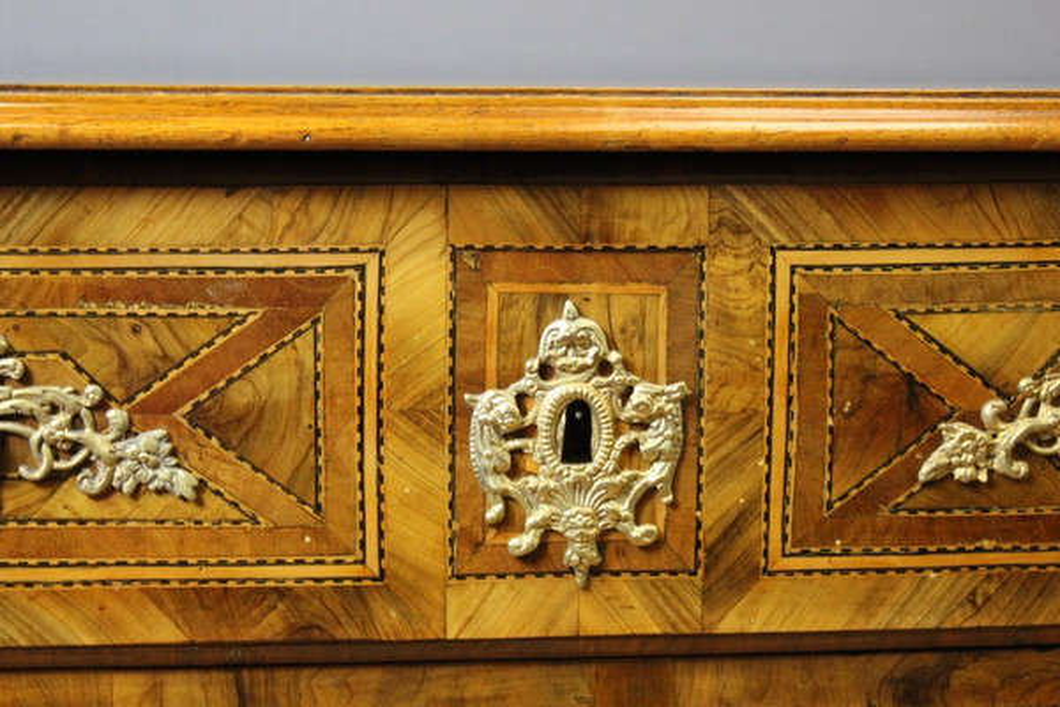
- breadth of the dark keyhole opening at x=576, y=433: 0.009 m
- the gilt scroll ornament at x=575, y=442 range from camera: 0.544 m
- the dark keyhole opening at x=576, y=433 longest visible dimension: 0.021 m
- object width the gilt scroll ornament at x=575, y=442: 0.069 m
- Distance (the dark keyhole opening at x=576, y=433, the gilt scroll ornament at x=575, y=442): 0.003 m
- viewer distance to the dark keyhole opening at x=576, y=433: 0.544 m
